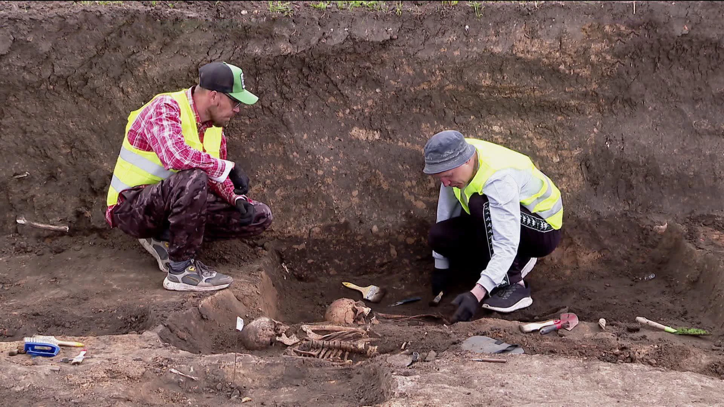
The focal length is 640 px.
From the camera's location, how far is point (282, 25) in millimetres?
5102

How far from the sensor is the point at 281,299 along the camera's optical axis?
4.79 m

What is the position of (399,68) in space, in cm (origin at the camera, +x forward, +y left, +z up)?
(527, -31, 111)

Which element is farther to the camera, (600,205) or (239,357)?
(600,205)

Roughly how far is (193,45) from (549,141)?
3.04m

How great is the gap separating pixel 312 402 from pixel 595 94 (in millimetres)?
3777

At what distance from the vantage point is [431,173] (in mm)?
4090

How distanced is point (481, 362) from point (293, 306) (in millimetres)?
1776

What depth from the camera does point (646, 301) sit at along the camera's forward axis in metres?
4.79

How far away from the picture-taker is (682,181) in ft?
17.9

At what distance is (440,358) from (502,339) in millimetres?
550

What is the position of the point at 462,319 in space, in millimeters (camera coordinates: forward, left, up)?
(3955, -622, -718)

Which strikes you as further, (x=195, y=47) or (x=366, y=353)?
(x=195, y=47)

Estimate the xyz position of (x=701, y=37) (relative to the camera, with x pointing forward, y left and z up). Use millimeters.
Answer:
(5445, -2896, 1416)

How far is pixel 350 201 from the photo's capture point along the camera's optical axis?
5254mm

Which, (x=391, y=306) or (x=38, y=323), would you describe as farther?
(x=391, y=306)

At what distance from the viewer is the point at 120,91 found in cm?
493

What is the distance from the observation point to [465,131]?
5.40m

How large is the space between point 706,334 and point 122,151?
402 cm

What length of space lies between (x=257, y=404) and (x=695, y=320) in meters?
3.15

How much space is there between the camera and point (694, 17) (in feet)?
17.9
